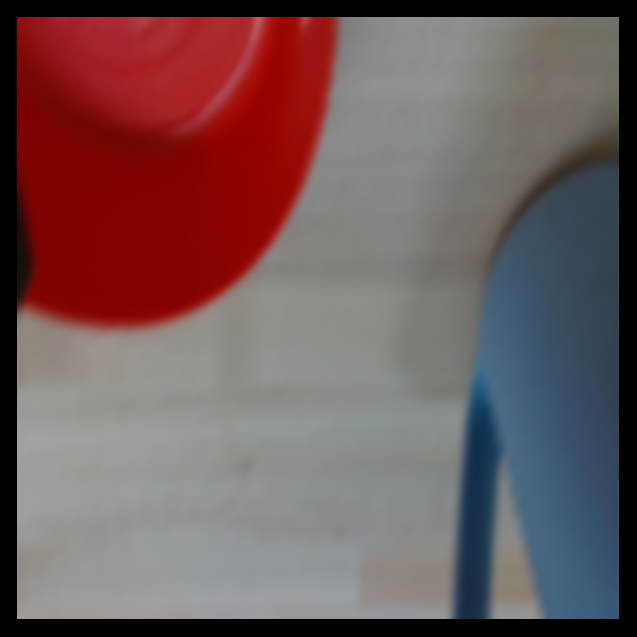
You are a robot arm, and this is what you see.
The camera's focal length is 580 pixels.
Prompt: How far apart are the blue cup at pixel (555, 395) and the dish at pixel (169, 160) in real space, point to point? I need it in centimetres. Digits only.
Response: 11.5

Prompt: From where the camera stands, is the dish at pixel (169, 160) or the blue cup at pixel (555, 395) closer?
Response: blue cup

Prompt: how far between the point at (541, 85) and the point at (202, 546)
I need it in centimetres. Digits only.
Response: 19.3

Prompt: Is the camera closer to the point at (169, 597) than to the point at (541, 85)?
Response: no

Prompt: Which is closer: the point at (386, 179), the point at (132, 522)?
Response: point at (386, 179)

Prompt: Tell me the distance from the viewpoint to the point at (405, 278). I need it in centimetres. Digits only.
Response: 19.7

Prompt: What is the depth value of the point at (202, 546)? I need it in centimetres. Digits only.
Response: 25.8

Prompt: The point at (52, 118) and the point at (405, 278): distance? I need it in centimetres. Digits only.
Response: 11.4

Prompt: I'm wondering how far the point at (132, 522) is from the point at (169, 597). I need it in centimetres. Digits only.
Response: 4.0

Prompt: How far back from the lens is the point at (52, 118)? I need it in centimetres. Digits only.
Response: 16.6

